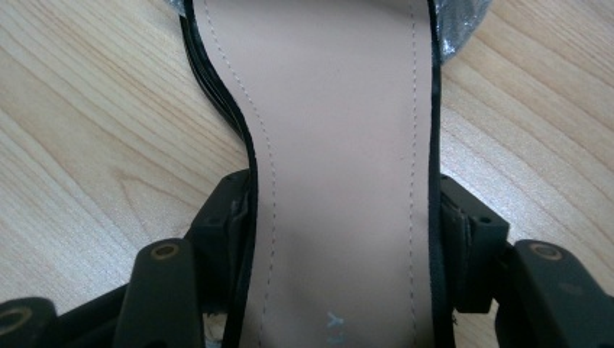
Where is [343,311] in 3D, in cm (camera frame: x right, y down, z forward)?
(0.9, 3.2, 7.3)

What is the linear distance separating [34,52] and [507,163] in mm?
180

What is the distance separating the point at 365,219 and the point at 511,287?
3.3 centimetres

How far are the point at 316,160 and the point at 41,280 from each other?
0.363 feet

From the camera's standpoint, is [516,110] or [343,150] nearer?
[343,150]

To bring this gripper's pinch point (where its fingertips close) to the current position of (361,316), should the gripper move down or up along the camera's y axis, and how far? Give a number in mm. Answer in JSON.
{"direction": "down", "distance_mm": 25}

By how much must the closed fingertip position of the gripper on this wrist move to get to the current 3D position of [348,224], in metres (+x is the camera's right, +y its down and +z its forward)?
(0.001, 0.004, -0.036)

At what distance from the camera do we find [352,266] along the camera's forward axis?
0.075m

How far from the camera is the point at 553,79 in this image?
11.2 centimetres

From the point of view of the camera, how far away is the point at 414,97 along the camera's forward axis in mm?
82

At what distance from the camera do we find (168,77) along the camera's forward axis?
11.6 centimetres

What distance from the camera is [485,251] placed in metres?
0.070

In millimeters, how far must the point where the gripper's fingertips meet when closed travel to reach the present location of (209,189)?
44

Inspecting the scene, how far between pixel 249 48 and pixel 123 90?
61 millimetres

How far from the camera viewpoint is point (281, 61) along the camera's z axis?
0.280 feet

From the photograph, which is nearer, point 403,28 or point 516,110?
point 403,28

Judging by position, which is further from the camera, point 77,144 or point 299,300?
point 77,144

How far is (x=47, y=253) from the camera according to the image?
11.2 cm

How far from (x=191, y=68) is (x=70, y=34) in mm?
51

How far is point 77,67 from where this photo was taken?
11.8cm

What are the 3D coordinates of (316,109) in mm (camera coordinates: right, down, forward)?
(3, -17, 82)

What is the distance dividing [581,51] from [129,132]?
0.547ft

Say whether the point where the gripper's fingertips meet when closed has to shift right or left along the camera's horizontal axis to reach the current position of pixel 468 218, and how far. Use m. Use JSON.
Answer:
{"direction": "right", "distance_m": 0.028}

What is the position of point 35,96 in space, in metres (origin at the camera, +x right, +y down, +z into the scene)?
(-0.102, -0.029, 0.118)

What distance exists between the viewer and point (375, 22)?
0.277ft
